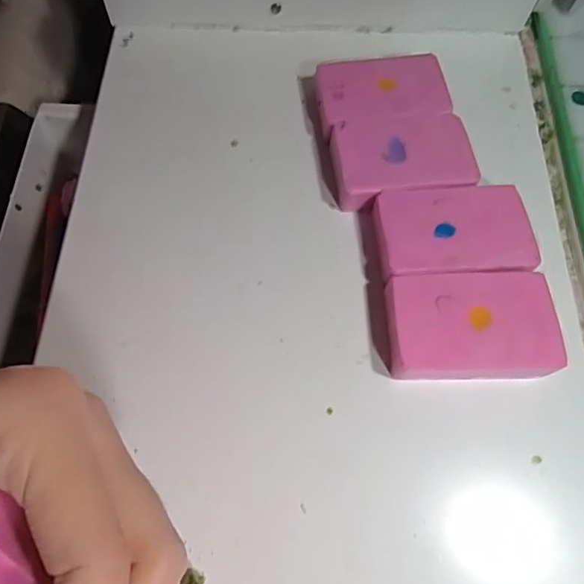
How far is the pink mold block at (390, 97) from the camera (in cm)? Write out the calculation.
Endpoints: (317, 102), (443, 75)
Real size ≈ 7.1 cm
Apparent size = √((443 − 317)² + (102 − 75)²) = 129 px
Focal length ≈ 490 px
Distance = focal length × real size ÷ apparent size = 490 × 7.1 ÷ 129 = 27.0 cm
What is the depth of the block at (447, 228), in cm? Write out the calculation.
Endpoints: (375, 235), (530, 223)
Real size ≈ 7.4 cm
Apparent size = √((530 − 375)² + (235 − 223)²) = 155 px
Distance = focal length × real size ÷ apparent size = 490 × 7.4 ÷ 155 = 23.4 cm
